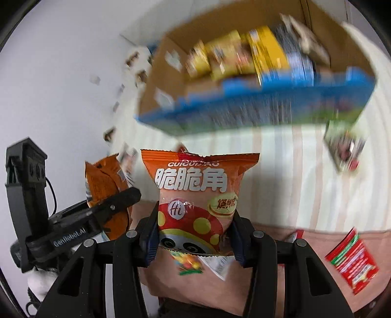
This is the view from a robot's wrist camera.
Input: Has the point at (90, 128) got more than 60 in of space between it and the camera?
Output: no
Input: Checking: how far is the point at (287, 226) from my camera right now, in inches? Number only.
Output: 7
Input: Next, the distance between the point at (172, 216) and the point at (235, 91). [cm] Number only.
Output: 13
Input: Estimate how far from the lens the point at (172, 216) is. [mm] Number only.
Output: 84
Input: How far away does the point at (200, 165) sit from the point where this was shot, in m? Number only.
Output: 0.10
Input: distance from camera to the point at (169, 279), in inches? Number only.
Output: 11
